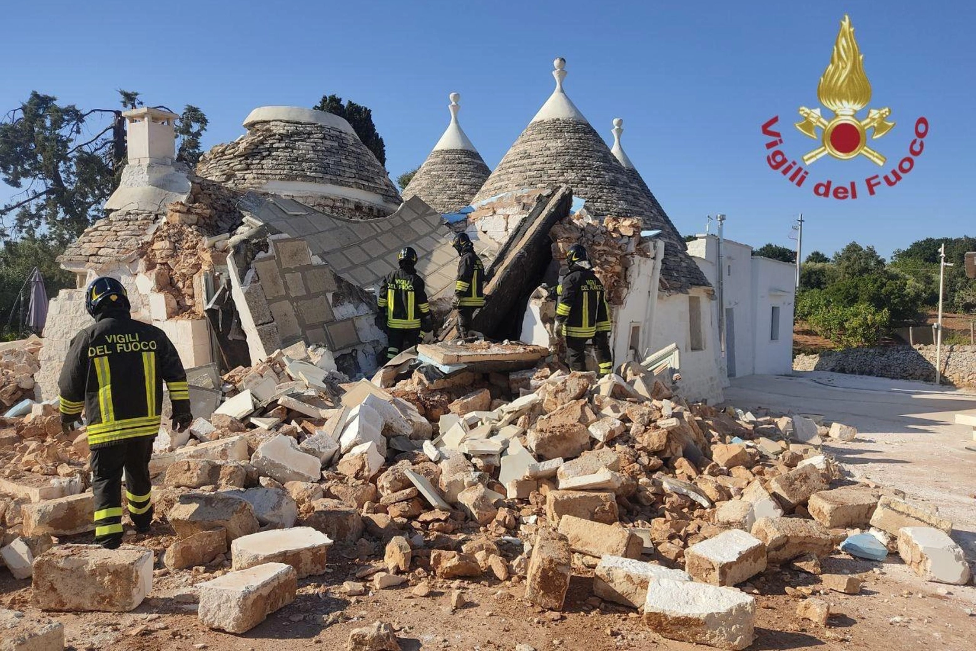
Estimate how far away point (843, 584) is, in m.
3.666
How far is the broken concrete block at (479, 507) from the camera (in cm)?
443.8
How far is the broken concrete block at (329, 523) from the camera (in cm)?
407.8
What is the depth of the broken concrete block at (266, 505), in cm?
412.1
